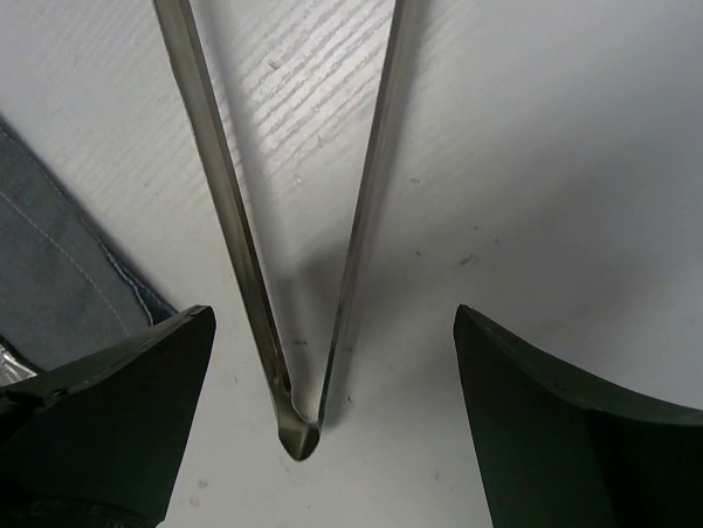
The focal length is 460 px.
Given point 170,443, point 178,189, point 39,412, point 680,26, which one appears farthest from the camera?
point 178,189

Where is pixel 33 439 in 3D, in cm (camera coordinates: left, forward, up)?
(4.7, 6.7, -2.6)

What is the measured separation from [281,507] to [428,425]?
0.094 meters

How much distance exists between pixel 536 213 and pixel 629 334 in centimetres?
6.1

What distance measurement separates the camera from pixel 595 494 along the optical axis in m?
0.066

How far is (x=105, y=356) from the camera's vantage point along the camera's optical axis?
0.101 meters

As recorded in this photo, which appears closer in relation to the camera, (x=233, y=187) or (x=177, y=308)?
(x=233, y=187)

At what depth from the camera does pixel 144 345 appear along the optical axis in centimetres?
10.8

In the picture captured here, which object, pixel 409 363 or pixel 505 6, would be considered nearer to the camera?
pixel 505 6

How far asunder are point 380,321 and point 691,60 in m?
0.139

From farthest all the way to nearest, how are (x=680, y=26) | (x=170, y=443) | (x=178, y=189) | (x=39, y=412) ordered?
(x=178, y=189)
(x=680, y=26)
(x=170, y=443)
(x=39, y=412)

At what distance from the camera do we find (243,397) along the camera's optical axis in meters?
0.216

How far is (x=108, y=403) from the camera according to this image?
3.44 inches

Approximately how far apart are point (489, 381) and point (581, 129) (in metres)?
0.096

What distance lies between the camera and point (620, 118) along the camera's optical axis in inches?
6.02

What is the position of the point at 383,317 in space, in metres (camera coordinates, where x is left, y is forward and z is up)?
(-0.013, 0.191, -0.022)

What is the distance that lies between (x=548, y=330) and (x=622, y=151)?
7.1 centimetres

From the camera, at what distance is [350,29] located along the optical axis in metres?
0.158

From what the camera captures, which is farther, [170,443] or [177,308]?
[177,308]

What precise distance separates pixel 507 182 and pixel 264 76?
0.096 metres

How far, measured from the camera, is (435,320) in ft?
0.614

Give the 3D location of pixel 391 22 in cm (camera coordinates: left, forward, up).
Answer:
(-1.4, 15.5, 8.2)

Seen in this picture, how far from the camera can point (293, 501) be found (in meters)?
0.232
